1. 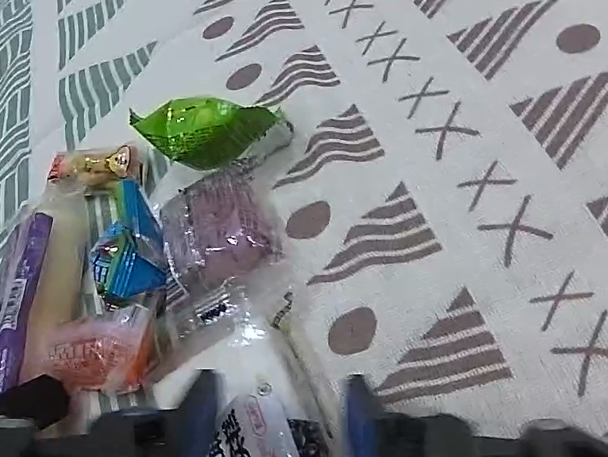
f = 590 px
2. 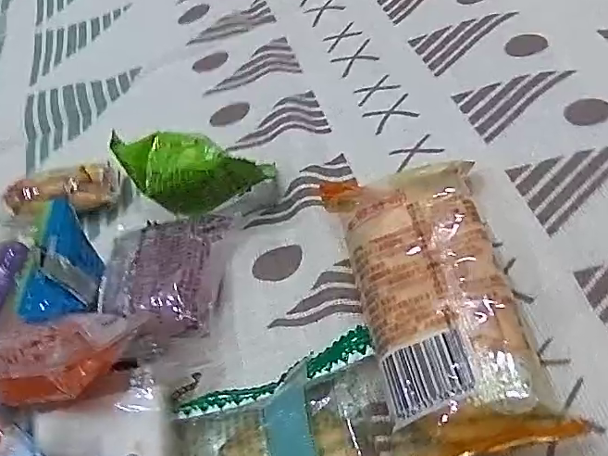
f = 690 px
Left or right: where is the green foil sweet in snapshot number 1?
Left
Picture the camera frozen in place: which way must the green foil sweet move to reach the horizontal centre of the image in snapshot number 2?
Right
